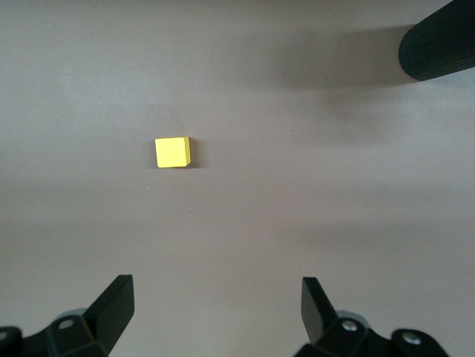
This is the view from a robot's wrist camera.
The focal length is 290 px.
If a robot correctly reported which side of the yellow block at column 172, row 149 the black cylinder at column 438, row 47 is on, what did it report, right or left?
right
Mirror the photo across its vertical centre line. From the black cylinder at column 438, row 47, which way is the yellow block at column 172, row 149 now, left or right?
right
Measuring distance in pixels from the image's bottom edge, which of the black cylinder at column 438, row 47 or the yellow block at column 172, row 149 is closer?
the yellow block
